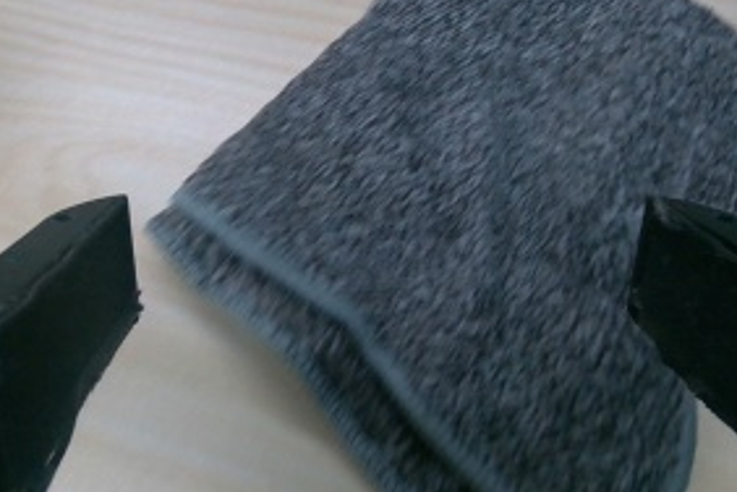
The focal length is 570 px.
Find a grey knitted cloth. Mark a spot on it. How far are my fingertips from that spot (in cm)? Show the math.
Where the fingertips would meet: pixel (378, 213), depth ≈ 11.2 cm
Grey knitted cloth: pixel (513, 168), depth ≈ 15.1 cm
Forward = object depth - fingertip depth = 15.1 - 11.2 = 3.9 cm
Right of the fingertips ≈ 3.9 cm
Down from the fingertips ≈ -0.9 cm
Total distance = √(forward² + right² + down²) = √(3.9² + 3.9² + (-0.9)²) = 5.6 cm
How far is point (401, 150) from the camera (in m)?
0.156
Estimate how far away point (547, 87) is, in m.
0.161
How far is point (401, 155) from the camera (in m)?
0.155
